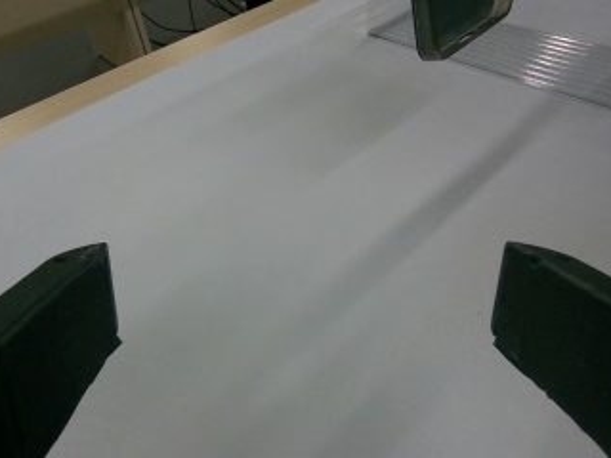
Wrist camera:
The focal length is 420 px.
**How far apart are the spot at pixel (590, 187) and the spot at pixel (12, 94) in real space, point to point in millimeters? Roughly is fine.**
2212 mm

**how far between the spot at pixel (231, 279) and the spot at pixel (163, 60)
(Unit: millimeters) Roughly is fine.**
343 mm

**Of the spot at pixel (451, 374) and the spot at pixel (466, 159), which is a longer way from the camera?**
The spot at pixel (466, 159)

